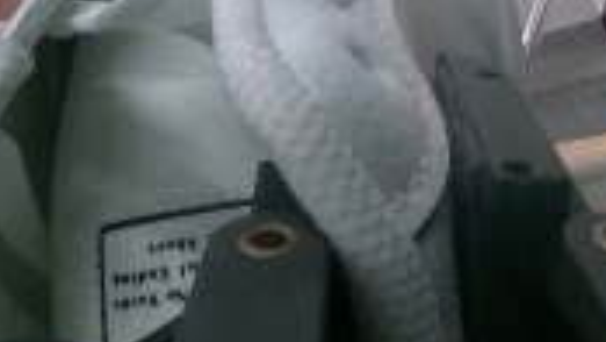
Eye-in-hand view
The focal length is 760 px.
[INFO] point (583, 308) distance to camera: 2.7in
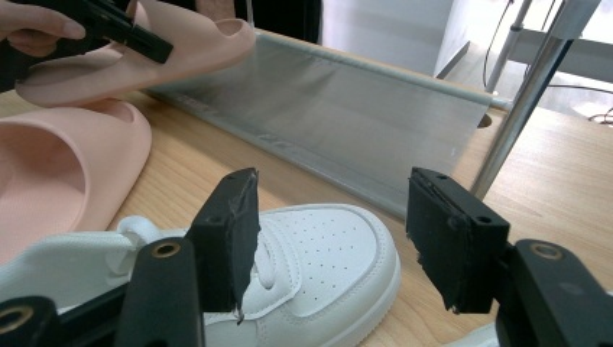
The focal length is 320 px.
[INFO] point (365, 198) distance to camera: 11.5in
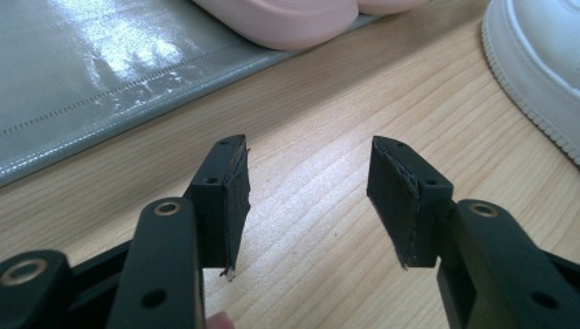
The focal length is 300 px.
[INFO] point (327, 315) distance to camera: 5.1in
